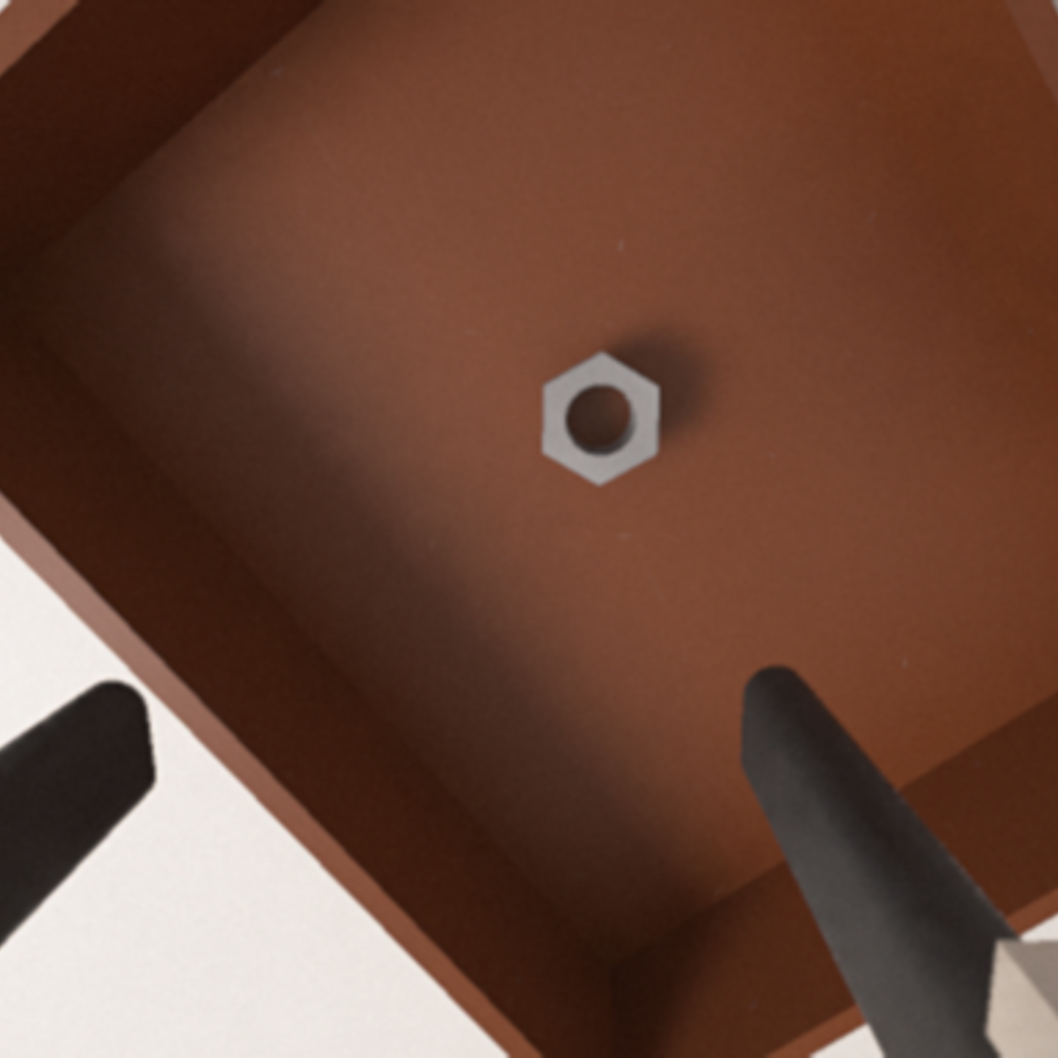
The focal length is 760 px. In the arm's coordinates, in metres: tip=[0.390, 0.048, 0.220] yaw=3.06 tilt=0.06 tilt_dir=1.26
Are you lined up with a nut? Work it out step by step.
Nut: pixel (599, 458)
Where the gripper would land: (510, 515)
Error right in the image ≈ 0.027 m
Error up in the image ≈ 0.020 m
Image right, in the arm's axes = (cos(yaw), sin(yaw)) = (cos(3.06), sin(3.06)) = (-0.997, 0.082)
Image up, in the arm's axes = (-sin(yaw), cos(yaw)) = (-0.082, -0.997)
Move = error right × image right + error up × image up = 0.027 × (-0.997, 0.082) + 0.020 × (-0.082, -0.997) = (-0.029, -0.018) m
New position = tip + move = (0.390, 0.048) + (-0.029, -0.018) = (0.361, 0.030) m
Length of the move = √((-0.029)² + (-0.018)²) = 0.034 m
Lined up (within 0.02 m)? 0.034 ≥ 0.02, so no
